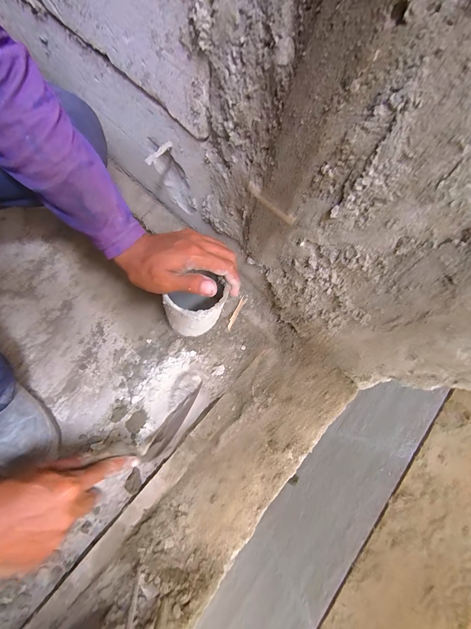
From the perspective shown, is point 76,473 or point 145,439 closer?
point 76,473

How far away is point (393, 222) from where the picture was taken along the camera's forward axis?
0.22m

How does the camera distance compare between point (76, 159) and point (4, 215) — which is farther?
point (4, 215)

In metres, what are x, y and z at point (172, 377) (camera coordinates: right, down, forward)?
(-0.112, 0.111, 0.483)

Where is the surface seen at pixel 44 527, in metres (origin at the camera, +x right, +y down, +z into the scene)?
(-0.191, 0.213, 0.274)

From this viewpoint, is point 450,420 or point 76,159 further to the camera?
point 450,420

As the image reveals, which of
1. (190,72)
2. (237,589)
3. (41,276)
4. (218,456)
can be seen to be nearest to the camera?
(190,72)

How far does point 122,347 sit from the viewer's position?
0.51 metres

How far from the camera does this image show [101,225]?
308mm

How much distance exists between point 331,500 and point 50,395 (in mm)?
2007

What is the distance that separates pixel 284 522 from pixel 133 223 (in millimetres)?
2356

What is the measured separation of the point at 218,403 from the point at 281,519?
6.864 feet

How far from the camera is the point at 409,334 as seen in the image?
302mm

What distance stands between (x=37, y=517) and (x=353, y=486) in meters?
2.01

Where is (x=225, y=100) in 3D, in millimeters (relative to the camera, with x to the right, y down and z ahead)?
(-9, -188, 241)

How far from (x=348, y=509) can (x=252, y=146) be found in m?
2.11

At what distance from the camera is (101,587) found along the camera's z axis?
0.38 m

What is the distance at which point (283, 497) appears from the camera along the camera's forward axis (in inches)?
83.88

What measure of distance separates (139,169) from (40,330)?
0.34m

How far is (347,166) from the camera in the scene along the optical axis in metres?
0.21

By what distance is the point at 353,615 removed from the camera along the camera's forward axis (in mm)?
389

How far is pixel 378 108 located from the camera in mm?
168

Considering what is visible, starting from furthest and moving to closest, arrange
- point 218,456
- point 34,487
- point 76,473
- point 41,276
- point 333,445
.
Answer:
point 333,445, point 41,276, point 218,456, point 76,473, point 34,487
